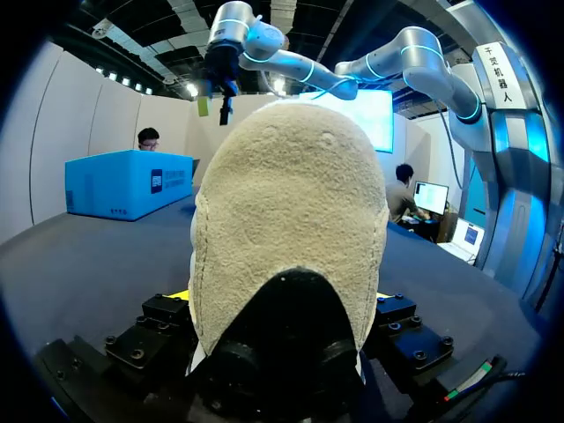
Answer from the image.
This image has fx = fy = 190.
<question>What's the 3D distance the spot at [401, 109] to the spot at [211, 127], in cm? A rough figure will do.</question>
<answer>About 415 cm.</answer>
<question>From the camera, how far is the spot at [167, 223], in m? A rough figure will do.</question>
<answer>About 0.30 m.</answer>
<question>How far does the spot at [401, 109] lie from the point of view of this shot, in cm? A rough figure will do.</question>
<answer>About 319 cm.</answer>
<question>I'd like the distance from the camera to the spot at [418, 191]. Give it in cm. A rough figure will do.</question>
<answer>About 200 cm.</answer>
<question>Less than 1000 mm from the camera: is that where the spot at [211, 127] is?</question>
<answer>No.</answer>
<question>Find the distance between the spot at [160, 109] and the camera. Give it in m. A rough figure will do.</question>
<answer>About 1.86 m.</answer>
